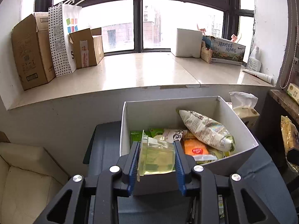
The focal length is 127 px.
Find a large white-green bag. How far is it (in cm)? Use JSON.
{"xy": [207, 130], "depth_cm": 29.4}
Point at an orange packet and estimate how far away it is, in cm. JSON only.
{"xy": [195, 149], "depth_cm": 28.4}
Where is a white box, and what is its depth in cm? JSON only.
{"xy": [231, 120], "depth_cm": 31.1}
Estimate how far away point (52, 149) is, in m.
0.476
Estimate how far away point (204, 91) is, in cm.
42.9
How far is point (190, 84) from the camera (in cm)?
40.5
